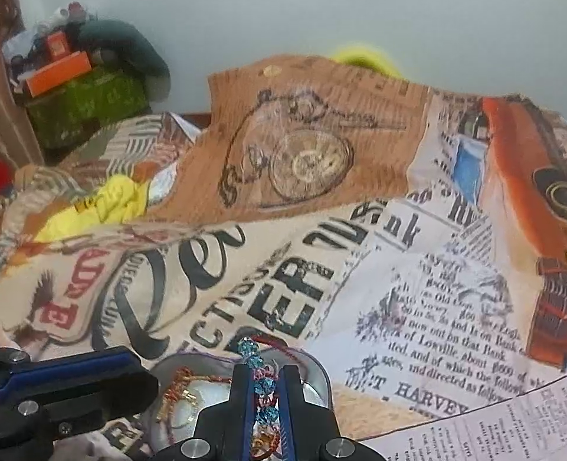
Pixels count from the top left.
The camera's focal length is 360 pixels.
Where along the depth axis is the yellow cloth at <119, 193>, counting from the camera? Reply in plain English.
The distance between the lens and the yellow cloth at <119, 193> is 59.6 centimeters.
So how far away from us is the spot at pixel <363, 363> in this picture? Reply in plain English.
The camera is separated from the spot at pixel <363, 363> by 21.6 centimeters.
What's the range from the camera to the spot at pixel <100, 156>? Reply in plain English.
The spot at pixel <100, 156> appears at a camera distance of 99.9 centimeters.
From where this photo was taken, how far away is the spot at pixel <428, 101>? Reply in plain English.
The spot at pixel <428, 101> is at a depth of 65.6 centimeters.
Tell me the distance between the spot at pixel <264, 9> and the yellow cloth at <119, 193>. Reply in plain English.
Between the spot at pixel <264, 9> and the yellow cloth at <119, 193>, the distance is 105.9 centimeters.
